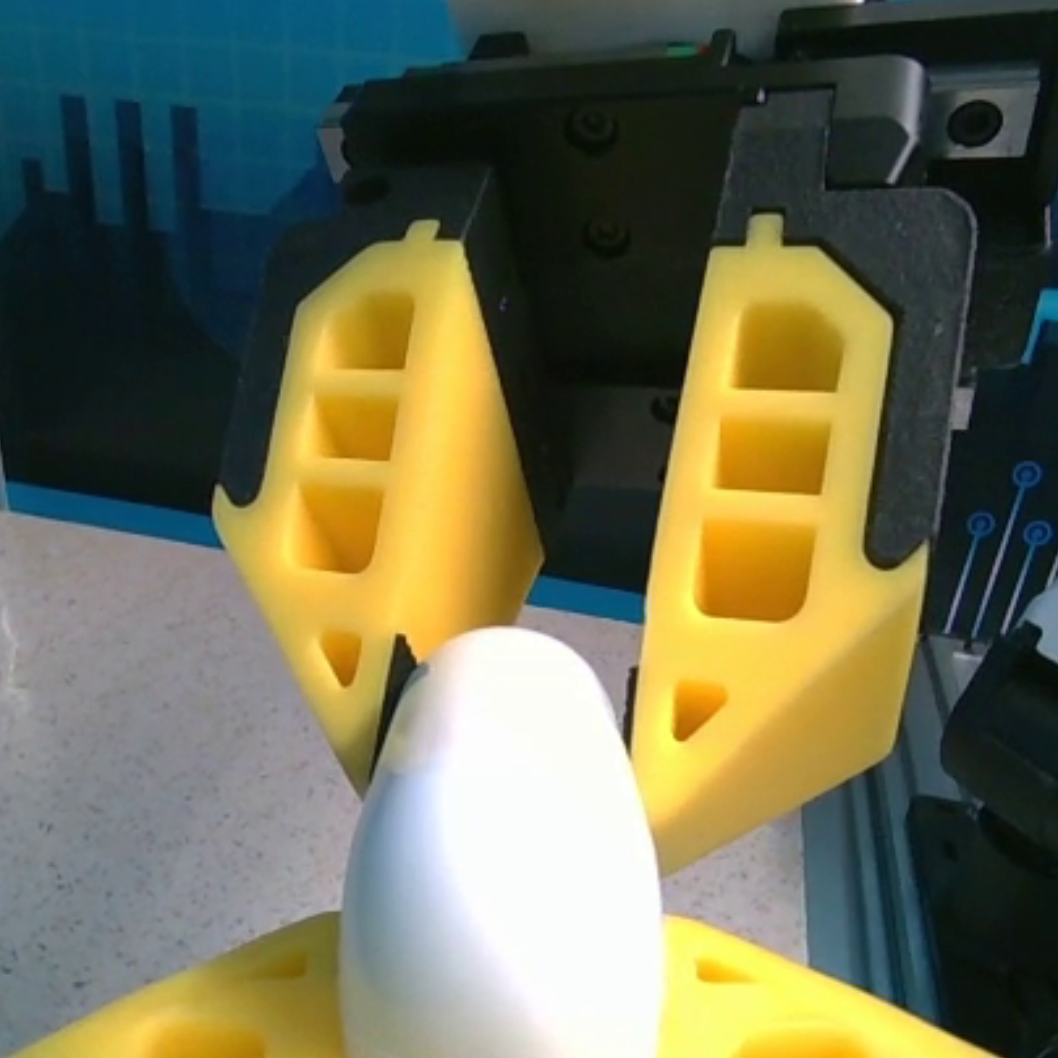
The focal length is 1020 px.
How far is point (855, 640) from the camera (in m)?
0.092
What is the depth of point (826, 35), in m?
0.121
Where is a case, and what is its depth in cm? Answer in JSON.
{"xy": [504, 896], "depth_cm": 6.0}
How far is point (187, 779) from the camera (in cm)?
52.4
